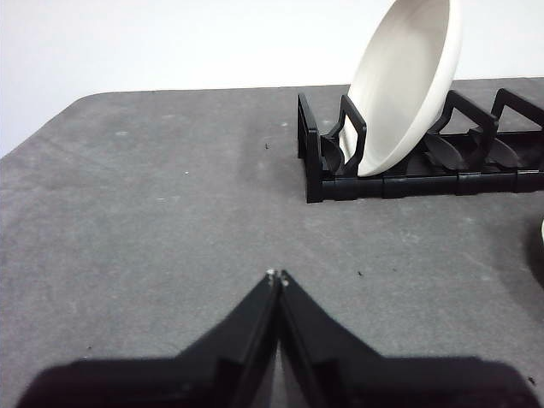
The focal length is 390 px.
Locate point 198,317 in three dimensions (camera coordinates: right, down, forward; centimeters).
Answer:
(-5.1, 7.9, 27.2)

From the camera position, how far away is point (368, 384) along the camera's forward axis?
0.171 feet

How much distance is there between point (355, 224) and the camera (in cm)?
35.9

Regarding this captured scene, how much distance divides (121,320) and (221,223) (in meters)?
0.13

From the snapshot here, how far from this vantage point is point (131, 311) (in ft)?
0.92

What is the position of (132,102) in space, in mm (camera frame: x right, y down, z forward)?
(-244, -178, 684)

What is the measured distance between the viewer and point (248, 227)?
0.36 metres

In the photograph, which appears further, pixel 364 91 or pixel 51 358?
pixel 364 91

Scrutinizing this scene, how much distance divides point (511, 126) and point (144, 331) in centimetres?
54.9

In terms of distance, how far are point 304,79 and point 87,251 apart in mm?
540

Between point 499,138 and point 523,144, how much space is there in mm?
29

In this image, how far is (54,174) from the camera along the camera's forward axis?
0.46m

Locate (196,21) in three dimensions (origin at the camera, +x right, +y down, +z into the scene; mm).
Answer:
(-131, -317, 680)

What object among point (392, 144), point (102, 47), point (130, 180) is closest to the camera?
point (392, 144)

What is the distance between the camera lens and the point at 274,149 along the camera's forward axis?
1.661 ft

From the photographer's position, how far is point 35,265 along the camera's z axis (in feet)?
1.06

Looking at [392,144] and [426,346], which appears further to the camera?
[392,144]

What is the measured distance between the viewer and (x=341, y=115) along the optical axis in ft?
1.53

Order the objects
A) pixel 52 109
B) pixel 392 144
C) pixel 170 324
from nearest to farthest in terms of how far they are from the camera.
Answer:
pixel 170 324
pixel 392 144
pixel 52 109

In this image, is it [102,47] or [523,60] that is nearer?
[102,47]

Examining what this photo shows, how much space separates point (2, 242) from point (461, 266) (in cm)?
39.4

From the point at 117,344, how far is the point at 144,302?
0.04 meters

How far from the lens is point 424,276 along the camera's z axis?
0.30 metres
